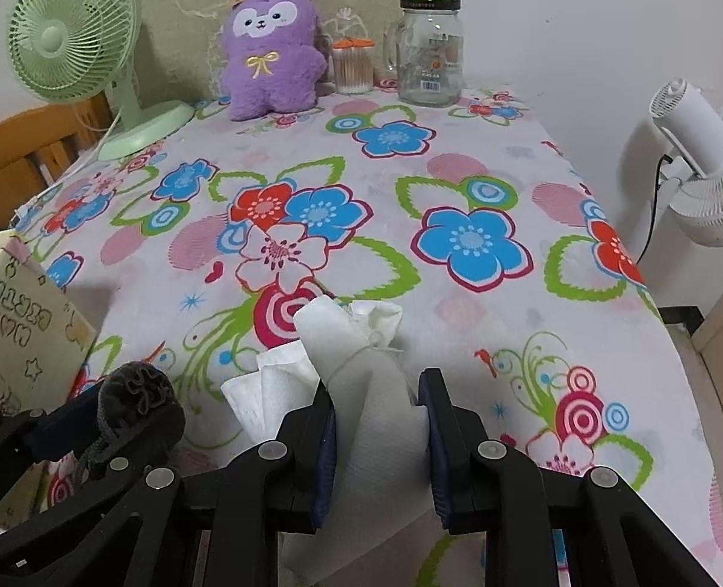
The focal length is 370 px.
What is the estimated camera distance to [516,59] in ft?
1.550

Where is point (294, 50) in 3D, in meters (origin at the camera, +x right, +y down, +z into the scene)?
(-0.090, -0.308, 0.395)

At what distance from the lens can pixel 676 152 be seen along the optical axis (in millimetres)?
408

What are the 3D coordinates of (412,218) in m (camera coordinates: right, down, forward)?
(0.037, -0.054, 0.264)

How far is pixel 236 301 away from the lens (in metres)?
0.223

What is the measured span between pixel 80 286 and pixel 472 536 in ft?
1.073

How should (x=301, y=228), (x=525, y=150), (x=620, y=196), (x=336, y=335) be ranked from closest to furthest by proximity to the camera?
(x=336, y=335) → (x=301, y=228) → (x=525, y=150) → (x=620, y=196)

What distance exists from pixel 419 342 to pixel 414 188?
148 millimetres

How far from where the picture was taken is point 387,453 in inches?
3.65

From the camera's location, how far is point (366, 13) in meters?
0.444

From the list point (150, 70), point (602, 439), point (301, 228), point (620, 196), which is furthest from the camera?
point (620, 196)

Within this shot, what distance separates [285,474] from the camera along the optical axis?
0.247 ft

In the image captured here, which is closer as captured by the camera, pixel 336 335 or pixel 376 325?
pixel 336 335

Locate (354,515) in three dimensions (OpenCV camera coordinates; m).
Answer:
(-0.003, 0.063, 0.091)

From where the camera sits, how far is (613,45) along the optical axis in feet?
1.353

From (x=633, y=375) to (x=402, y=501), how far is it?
0.511 ft

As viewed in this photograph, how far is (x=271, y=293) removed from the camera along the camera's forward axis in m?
0.226

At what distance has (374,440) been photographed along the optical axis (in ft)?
0.308

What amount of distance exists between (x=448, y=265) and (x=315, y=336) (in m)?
0.130

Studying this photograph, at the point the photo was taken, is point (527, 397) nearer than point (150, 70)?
Yes

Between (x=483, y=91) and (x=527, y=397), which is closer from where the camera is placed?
(x=527, y=397)

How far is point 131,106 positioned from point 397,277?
1.673 feet

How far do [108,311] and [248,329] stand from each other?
12.3 centimetres
